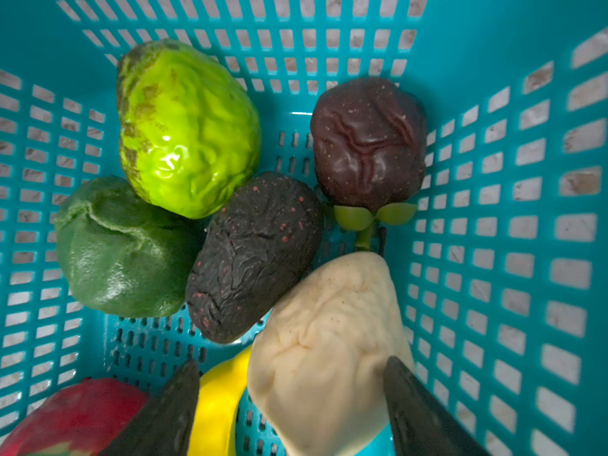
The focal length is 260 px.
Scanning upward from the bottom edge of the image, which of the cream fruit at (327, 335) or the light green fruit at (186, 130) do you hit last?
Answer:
the light green fruit
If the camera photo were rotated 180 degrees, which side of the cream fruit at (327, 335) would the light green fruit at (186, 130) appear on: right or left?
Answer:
right
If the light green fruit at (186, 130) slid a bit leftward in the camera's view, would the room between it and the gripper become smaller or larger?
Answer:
larger
